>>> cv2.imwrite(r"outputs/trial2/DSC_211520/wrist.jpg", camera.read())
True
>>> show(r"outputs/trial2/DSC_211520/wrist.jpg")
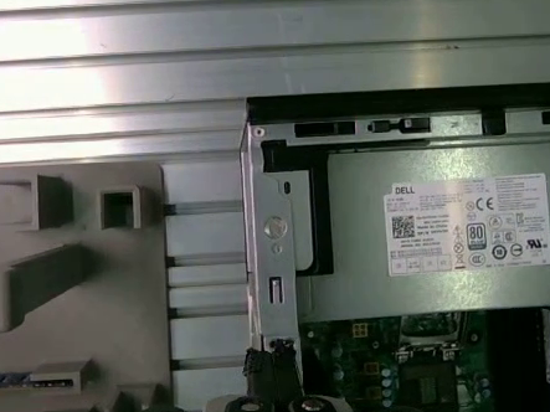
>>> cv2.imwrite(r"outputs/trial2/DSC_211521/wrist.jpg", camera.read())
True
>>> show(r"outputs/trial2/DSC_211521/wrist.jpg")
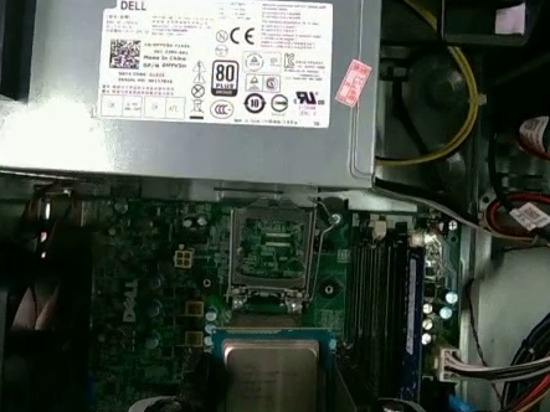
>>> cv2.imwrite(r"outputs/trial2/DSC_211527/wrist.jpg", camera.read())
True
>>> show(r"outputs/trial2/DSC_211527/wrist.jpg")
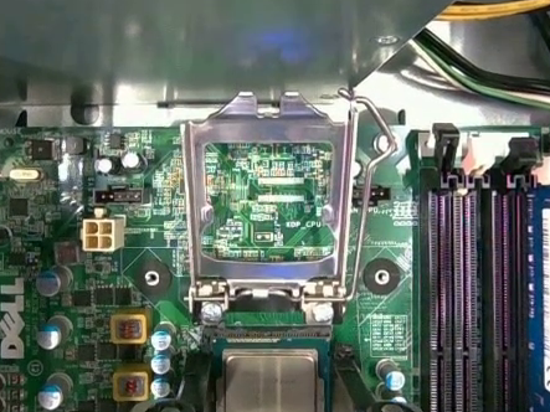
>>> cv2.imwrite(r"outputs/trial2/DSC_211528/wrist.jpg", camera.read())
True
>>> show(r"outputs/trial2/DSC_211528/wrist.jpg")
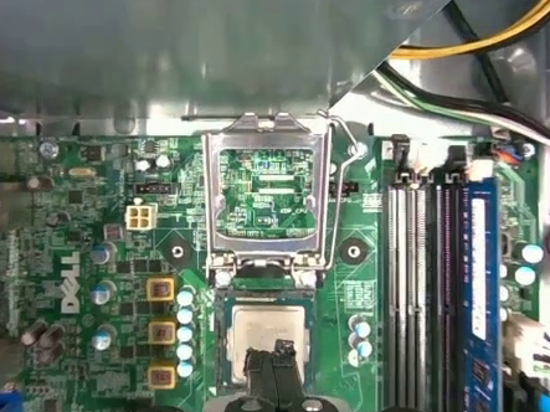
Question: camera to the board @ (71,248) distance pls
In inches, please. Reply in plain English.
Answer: The camera is separated from the board @ (71,248) by 8.2 inches.

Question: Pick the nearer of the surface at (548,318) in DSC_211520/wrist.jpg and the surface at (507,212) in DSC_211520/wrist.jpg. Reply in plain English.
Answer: When the surface at (548,318) in DSC_211520/wrist.jpg and the surface at (507,212) in DSC_211520/wrist.jpg are compared by distance to the camera, the closer is the surface at (507,212) in DSC_211520/wrist.jpg.

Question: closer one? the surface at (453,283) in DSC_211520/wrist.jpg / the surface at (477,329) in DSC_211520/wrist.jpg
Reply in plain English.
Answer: Between the surface at (477,329) in DSC_211520/wrist.jpg and the surface at (453,283) in DSC_211520/wrist.jpg, the nearer to the camera turns out to be the surface at (453,283) in DSC_211520/wrist.jpg.

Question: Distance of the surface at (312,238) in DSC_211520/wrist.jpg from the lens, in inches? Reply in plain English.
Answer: The surface at (312,238) in DSC_211520/wrist.jpg is at a depth of 8.5 inches.

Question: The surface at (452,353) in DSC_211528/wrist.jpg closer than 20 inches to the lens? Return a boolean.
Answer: True

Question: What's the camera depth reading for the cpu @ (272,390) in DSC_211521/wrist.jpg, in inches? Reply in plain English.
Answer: The estimated depth of the cpu @ (272,390) in DSC_211521/wrist.jpg from the camera is 6.0 inches.

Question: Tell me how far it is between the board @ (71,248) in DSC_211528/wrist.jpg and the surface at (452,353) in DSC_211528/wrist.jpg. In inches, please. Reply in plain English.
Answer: The direct distance between the board @ (71,248) in DSC_211528/wrist.jpg and the surface at (452,353) in DSC_211528/wrist.jpg works out to 6.6 inches.

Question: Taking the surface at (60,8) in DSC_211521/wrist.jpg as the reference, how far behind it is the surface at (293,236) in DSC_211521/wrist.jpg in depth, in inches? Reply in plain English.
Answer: Depth-wise, the surface at (293,236) in DSC_211521/wrist.jpg exceeds the surface at (60,8) in DSC_211521/wrist.jpg by 5.8 inches.

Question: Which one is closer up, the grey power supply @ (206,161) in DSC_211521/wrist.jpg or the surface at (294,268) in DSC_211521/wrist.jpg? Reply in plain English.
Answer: Between the grey power supply @ (206,161) in DSC_211521/wrist.jpg and the surface at (294,268) in DSC_211521/wrist.jpg, the one closer to the camera is the grey power supply @ (206,161) in DSC_211521/wrist.jpg.

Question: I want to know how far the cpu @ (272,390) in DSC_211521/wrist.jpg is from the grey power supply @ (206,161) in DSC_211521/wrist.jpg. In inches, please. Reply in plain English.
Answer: The cpu @ (272,390) in DSC_211521/wrist.jpg and the grey power supply @ (206,161) in DSC_211521/wrist.jpg sit about 2.9 inches from each other.

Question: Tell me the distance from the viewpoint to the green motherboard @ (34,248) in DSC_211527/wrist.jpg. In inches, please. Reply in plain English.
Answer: The z-distance from the camera to the green motherboard @ (34,248) in DSC_211527/wrist.jpg is 6.2 inches.

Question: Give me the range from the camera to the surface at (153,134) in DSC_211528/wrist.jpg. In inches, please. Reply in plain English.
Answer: The surface at (153,134) in DSC_211528/wrist.jpg appears at a camera distance of 8.3 inches.

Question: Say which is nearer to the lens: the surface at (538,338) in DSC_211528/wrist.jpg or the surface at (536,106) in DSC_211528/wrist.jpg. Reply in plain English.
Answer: Of the surface at (538,338) in DSC_211528/wrist.jpg and the surface at (536,106) in DSC_211528/wrist.jpg, the lower depth value goes to the surface at (538,338) in DSC_211528/wrist.jpg.

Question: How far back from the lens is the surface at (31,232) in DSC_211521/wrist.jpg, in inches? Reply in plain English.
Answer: Relative to the camera, the surface at (31,232) in DSC_211521/wrist.jpg sits at a depth of 9.6 inches.

